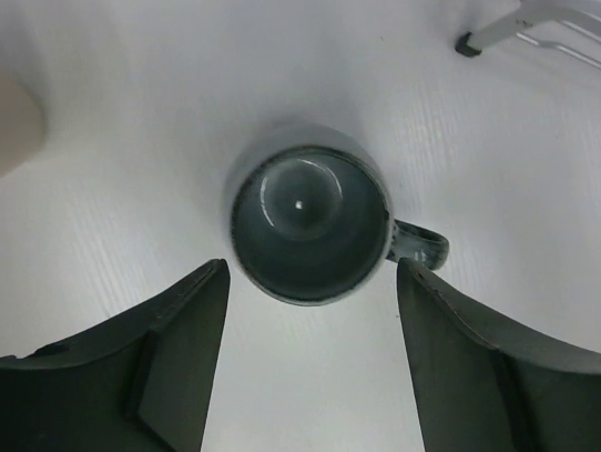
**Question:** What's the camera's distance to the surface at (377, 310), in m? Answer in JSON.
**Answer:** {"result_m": 0.317}

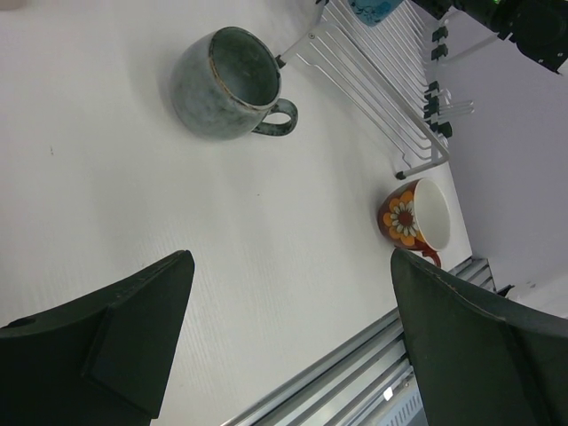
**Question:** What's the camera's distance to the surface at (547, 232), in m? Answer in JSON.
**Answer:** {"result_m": 0.719}

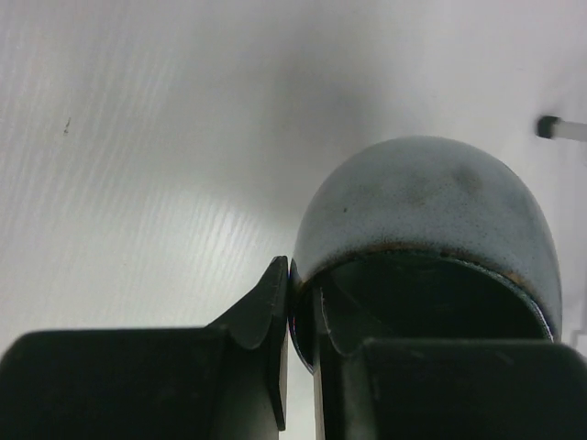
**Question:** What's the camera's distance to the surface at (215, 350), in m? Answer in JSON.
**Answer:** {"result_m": 0.040}

